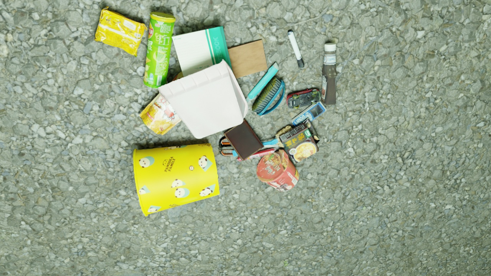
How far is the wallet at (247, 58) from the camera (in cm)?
111.3
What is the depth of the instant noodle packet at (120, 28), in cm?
100.8
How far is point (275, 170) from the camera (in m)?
1.250
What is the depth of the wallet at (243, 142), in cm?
123.9
